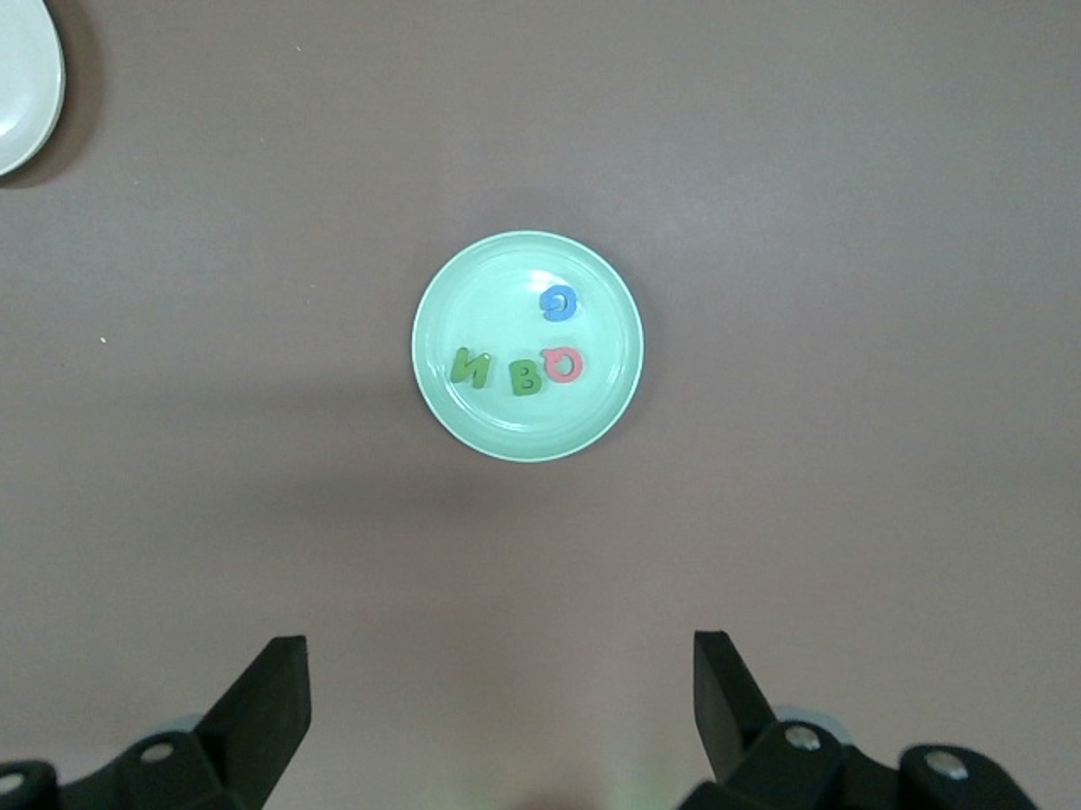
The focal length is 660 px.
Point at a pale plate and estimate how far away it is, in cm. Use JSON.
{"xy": [31, 58], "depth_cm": 54.1}
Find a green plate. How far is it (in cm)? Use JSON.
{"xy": [527, 328], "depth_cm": 57.7}
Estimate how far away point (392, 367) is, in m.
0.59
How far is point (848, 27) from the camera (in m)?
0.53
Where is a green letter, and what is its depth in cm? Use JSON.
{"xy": [463, 370], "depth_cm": 58.2}
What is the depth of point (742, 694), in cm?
11.8
